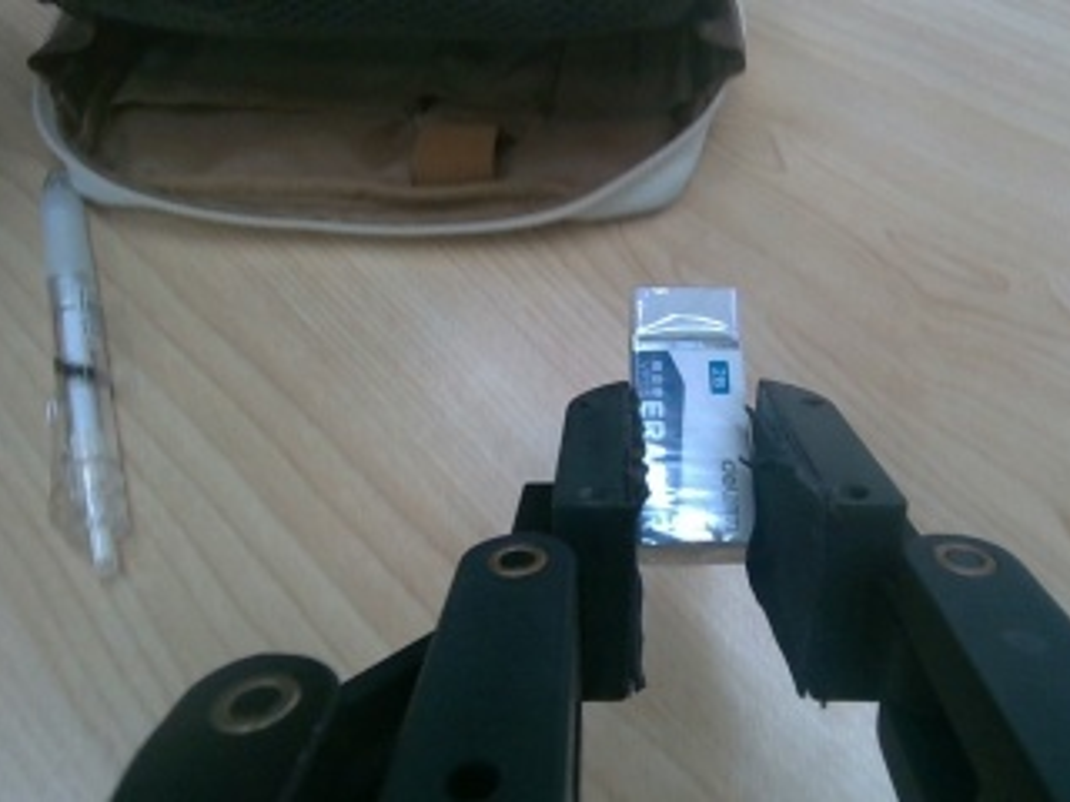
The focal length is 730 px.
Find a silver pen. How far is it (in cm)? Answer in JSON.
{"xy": [88, 499], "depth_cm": 18.2}
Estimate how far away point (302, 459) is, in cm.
18.4
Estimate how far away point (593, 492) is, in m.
0.07
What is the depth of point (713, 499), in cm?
8.7
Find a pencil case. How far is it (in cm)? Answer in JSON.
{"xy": [339, 115], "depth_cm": 24.6}
